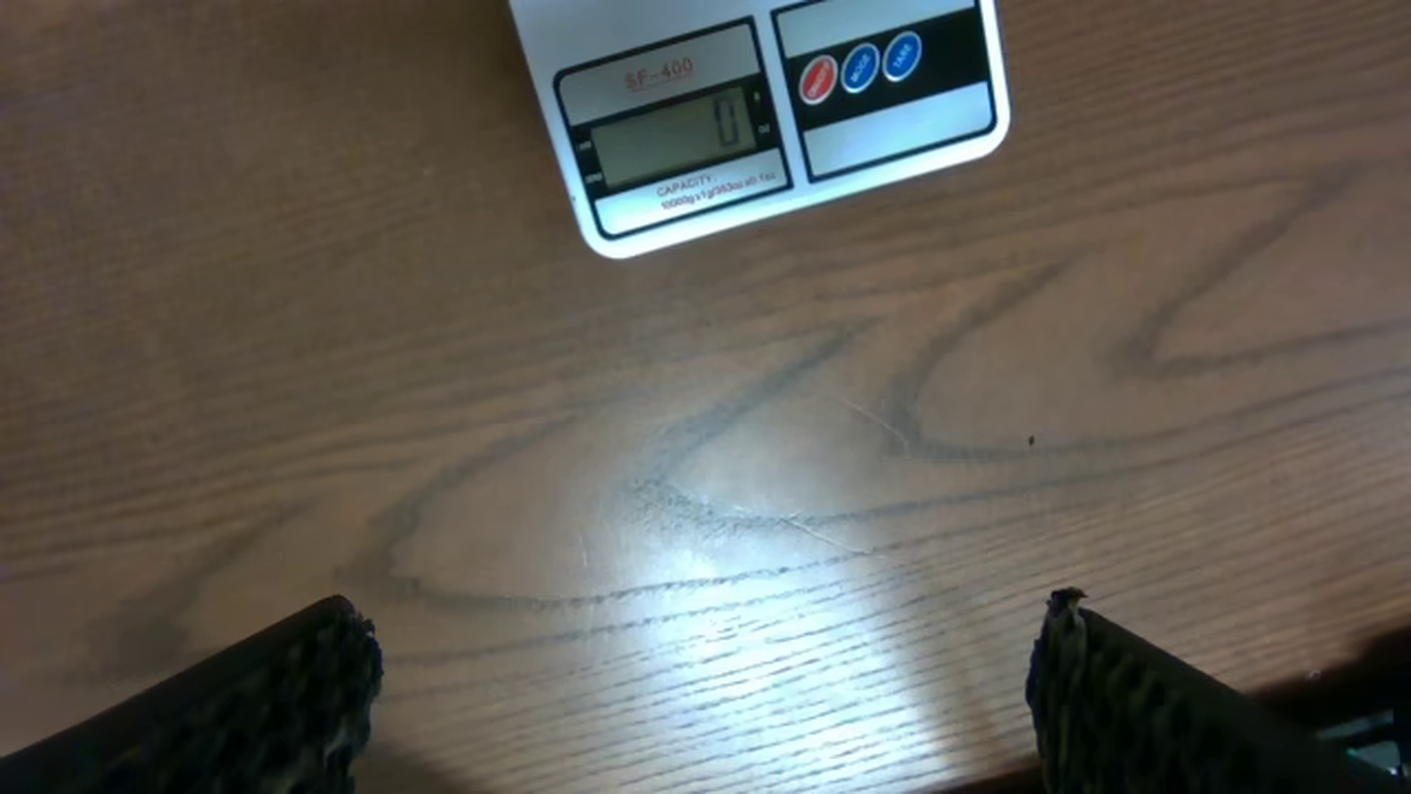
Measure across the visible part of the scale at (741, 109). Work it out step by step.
Physical span ≈ 15.3 cm
Opposite edges: (550, 129), (1006, 129)
Span in the image = 1006 − 550 = 456 px
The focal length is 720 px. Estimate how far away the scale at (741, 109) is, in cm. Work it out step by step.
Depth = focal length × physical span / span in the image = 720 × 15.3 / 456 = 24.2 cm
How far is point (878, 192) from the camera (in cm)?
25.9
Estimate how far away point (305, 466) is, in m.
0.265
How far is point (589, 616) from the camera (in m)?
0.278
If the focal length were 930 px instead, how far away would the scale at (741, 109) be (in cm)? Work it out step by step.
Depth = focal length × physical span / span in the image = 930 × 15.3 / 456 = 31.2 cm
